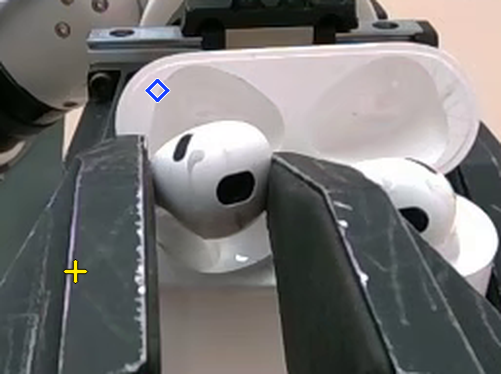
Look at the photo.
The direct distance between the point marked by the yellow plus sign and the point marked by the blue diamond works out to 6 centimeters.
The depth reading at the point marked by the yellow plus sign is 7 centimeters.
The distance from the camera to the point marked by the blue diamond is 12 centimeters.
